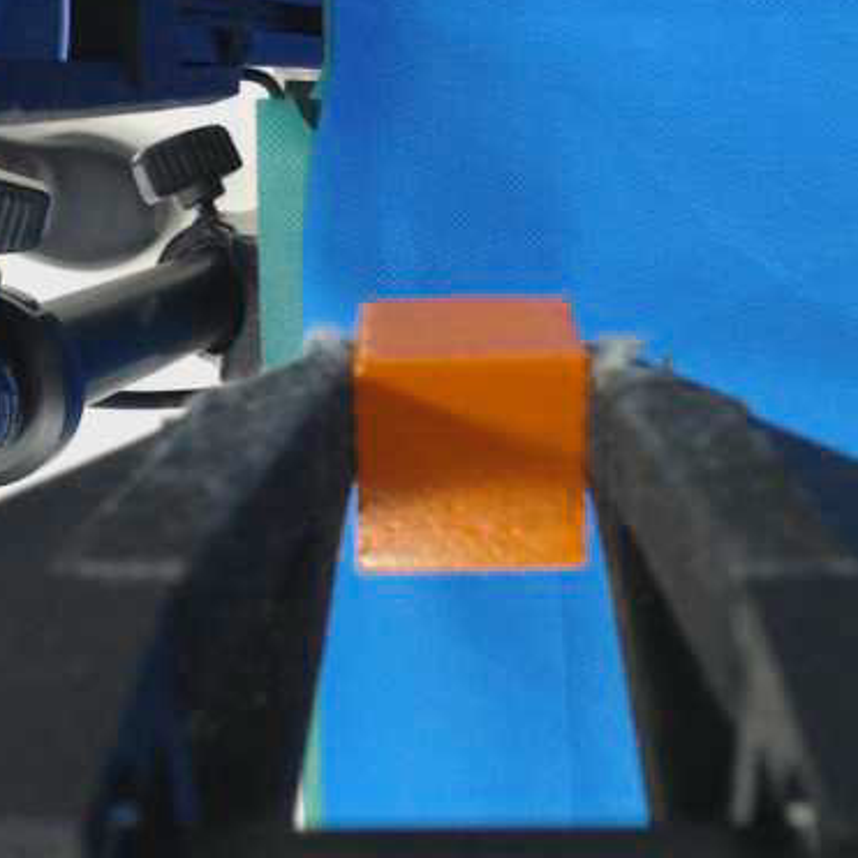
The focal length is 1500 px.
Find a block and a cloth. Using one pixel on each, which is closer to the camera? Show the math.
Block: pixel (468, 429), depth ≈ 15.5 cm
Cloth: pixel (789, 52), depth ≈ 34.8 cm
Compare the depths: 15.5 < 34.8
Closer: block
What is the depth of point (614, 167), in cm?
35.6
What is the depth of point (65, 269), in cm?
102.4
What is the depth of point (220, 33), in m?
0.261
